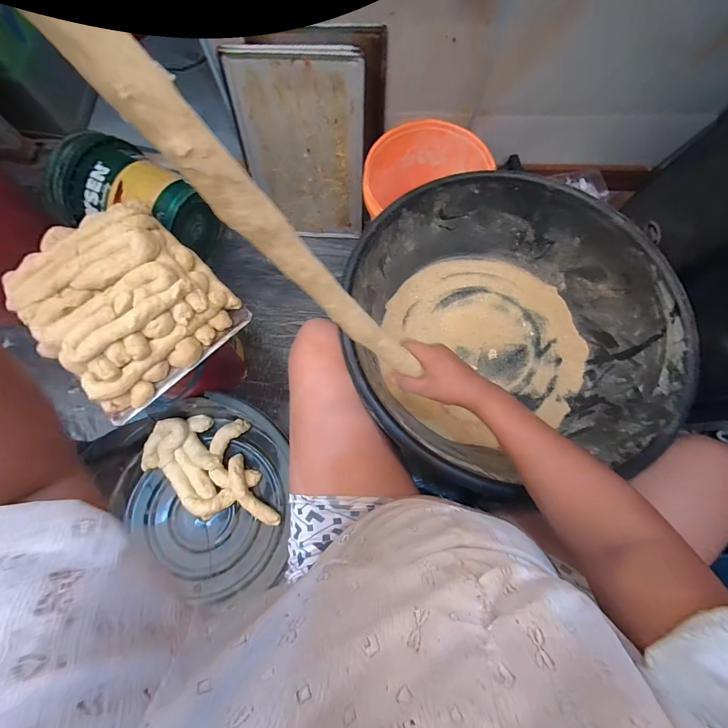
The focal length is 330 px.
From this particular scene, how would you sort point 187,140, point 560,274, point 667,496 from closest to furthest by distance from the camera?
point 187,140, point 667,496, point 560,274

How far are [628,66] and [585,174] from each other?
276 millimetres

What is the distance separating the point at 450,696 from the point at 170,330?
65.0 centimetres

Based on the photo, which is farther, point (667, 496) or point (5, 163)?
point (5, 163)

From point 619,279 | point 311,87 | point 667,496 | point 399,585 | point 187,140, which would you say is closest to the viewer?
point 187,140

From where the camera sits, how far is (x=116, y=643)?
0.169m

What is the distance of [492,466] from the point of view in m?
0.508

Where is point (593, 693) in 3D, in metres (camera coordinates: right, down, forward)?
(0.130, 0.186, 0.184)

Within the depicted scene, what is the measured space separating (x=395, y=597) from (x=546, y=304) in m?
0.647

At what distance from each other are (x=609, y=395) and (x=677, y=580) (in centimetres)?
38.4

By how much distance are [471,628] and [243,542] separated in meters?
0.787

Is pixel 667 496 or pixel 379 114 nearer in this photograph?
pixel 667 496

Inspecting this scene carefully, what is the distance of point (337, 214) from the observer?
104.0 cm

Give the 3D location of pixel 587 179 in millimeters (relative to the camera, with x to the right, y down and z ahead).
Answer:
(693, -571, 1007)

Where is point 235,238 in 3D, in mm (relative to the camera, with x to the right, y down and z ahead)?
(-408, -399, 1030)

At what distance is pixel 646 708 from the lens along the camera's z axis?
17.2cm

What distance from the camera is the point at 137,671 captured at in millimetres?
168

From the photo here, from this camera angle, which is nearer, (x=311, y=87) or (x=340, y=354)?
(x=340, y=354)

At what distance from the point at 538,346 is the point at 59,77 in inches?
69.87

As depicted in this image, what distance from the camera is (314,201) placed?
39.59 inches

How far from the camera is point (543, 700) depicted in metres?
0.187

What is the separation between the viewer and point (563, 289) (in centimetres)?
68.9

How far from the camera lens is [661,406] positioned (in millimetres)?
496
